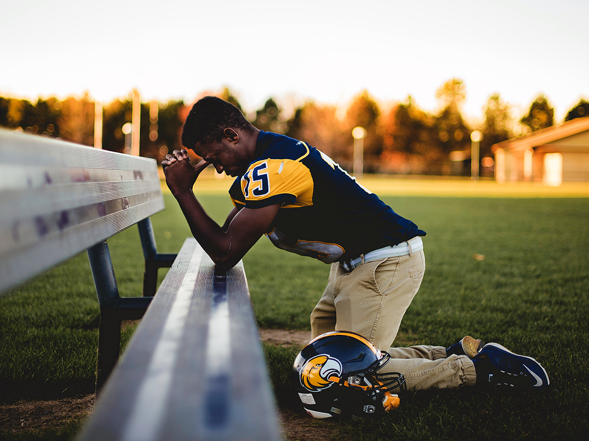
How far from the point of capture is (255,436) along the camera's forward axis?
0.79m

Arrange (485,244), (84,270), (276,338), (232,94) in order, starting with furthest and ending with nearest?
(232,94) > (485,244) > (84,270) > (276,338)

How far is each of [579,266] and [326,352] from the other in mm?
5273

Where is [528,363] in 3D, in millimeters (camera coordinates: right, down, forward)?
(1223, 750, 2567)

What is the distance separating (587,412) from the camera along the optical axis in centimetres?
235

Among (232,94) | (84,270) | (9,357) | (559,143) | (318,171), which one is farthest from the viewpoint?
(232,94)

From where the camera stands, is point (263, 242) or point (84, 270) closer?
point (84, 270)

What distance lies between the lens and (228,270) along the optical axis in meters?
2.12

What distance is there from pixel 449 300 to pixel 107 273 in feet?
11.2

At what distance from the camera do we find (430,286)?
16.9 feet

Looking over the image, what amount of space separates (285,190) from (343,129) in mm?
66224

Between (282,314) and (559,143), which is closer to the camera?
(282,314)

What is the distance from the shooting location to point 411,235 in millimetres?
2661

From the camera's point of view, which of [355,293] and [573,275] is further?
[573,275]

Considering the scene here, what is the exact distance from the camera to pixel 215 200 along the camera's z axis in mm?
17291

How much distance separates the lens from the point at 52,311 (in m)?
3.92

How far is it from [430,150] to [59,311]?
241ft

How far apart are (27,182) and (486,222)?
1138 cm

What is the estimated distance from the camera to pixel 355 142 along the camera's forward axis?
2445 inches

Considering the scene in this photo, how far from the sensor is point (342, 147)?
6612 centimetres

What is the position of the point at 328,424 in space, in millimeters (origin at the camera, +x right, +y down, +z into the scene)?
(164, 987, 2369)

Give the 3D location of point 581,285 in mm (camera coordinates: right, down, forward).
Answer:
(3023, 682, 5165)

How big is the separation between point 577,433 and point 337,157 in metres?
64.5
